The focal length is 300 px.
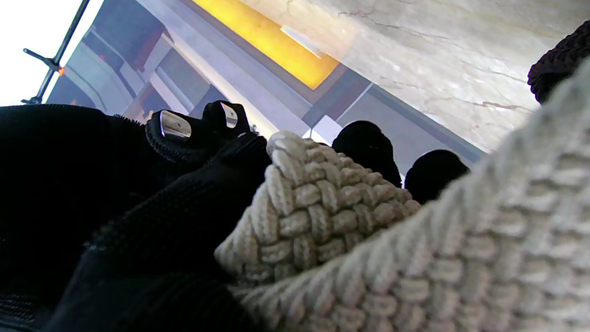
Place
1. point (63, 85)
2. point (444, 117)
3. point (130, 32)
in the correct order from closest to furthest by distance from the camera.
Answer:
point (444, 117) → point (130, 32) → point (63, 85)

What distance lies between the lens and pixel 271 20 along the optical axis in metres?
0.613

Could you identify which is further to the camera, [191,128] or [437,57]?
[437,57]

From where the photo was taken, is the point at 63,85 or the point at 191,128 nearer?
the point at 191,128

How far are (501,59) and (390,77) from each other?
21.0 cm

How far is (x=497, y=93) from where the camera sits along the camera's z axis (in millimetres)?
222

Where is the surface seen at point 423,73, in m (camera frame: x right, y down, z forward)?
(0.125, -0.089, 0.294)

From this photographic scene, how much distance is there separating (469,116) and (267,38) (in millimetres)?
428

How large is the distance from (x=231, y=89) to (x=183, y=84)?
14.6cm

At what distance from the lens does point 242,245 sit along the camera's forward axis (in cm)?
6.5

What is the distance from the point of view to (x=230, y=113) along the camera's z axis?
140 millimetres

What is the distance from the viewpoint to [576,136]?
0.152 feet

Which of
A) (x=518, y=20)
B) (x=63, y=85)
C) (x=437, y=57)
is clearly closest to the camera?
(x=518, y=20)

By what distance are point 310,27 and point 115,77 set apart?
62.0 cm

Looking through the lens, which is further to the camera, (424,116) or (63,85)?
(63,85)

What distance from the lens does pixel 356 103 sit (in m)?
0.477

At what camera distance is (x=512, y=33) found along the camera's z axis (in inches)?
6.14

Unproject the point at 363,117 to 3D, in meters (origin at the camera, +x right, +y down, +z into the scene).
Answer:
(0.105, -0.073, 0.463)

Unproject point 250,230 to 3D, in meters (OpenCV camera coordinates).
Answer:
(-0.010, 0.014, 0.065)

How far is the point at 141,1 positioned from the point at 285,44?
1.678 feet

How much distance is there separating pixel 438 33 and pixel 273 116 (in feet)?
1.165

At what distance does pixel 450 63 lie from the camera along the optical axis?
9.24 inches

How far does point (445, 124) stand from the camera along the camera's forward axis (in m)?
0.395
